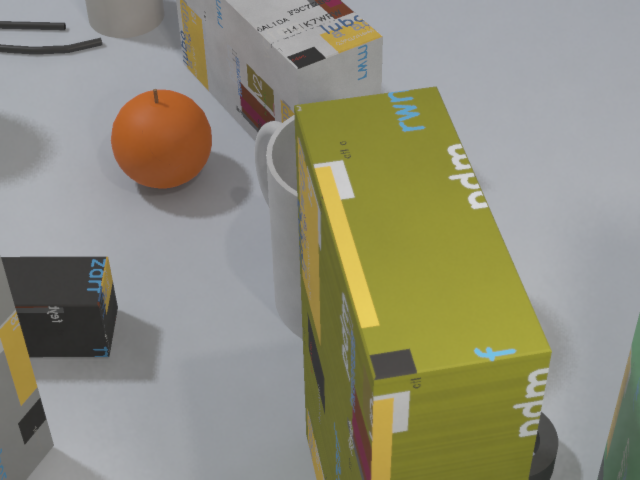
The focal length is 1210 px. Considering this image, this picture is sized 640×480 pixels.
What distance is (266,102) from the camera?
80.2 centimetres

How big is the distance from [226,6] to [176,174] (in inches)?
4.58

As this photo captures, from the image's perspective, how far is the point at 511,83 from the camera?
0.892m

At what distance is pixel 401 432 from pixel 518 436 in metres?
0.047

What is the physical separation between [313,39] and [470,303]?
372mm

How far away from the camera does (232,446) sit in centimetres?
66.3

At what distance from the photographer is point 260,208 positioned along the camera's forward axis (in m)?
0.800

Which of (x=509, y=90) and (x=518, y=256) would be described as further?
(x=509, y=90)

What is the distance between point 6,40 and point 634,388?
0.604 metres

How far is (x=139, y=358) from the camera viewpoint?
0.709 metres

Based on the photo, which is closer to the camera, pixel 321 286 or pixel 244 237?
pixel 321 286

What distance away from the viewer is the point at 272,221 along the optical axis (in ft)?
2.234

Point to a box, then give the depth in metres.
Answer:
(278, 55), 0.756 metres

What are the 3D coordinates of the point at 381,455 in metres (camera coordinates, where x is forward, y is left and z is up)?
(0.432, -0.022, -0.077)

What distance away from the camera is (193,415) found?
679mm

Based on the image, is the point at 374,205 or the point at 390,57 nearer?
the point at 374,205

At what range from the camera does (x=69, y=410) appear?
2.240ft

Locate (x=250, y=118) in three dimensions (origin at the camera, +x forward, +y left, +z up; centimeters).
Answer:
(83.8, 4.8, 8.4)
